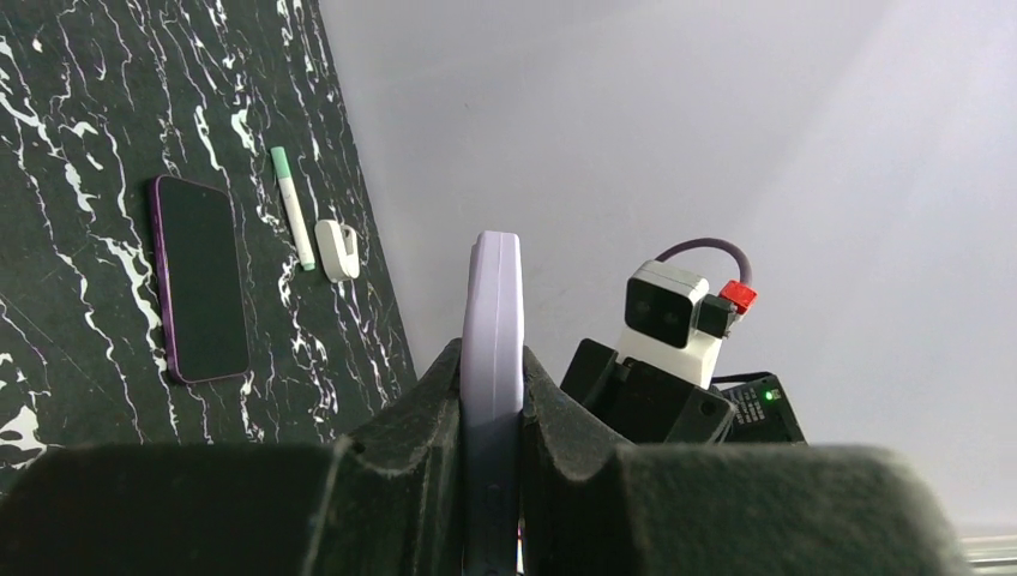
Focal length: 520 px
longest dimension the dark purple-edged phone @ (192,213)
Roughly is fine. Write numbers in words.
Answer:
Fourteen centimetres.
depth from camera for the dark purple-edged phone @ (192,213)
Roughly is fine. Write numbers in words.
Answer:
Thirty-seven centimetres.
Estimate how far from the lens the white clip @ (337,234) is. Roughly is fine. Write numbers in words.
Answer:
Fifty-five centimetres.
